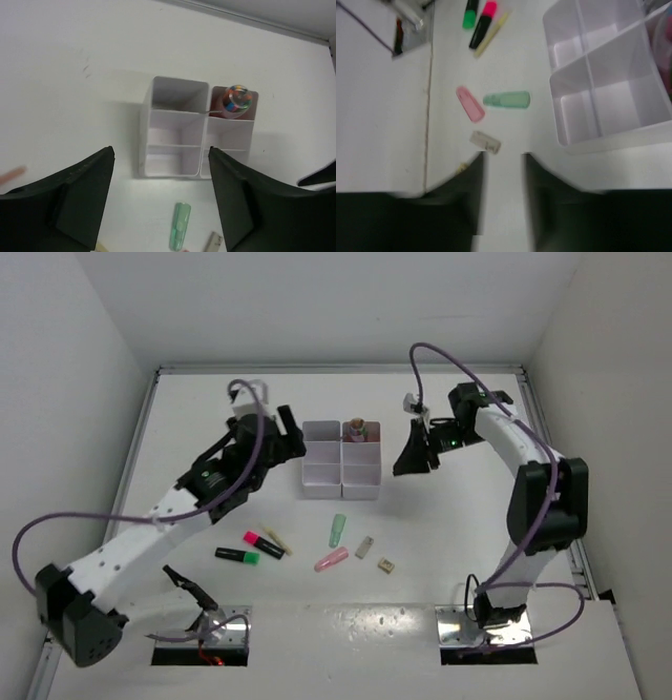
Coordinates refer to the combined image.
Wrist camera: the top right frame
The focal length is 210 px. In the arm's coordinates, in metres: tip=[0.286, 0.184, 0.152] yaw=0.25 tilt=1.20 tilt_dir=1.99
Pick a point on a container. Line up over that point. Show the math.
Container: at (588, 68)
Spot straight below the gripper: (552, 175)
Gap right in the picture ≈ 0.066 m
Gap up in the picture ≈ 0.103 m
Picture right, in the arm's axes = (cos(yaw), sin(yaw)) = (cos(0.25), sin(0.25)) = (0.969, 0.247)
Picture up, in the arm's axes = (-sin(yaw), cos(yaw)) = (-0.247, 0.969)
Move = gap right · picture right + gap up · picture up = 0.066 · (0.969, 0.247) + 0.103 · (-0.247, 0.969) = (0.039, 0.116) m
Target = tip + move = (0.286, 0.184) + (0.039, 0.116) = (0.325, 0.300) m
Length of the move = √(0.039² + 0.116²) = 0.122 m
Lined up to begin with (within 0.02 m)? 0.122 ≥ 0.02, so no
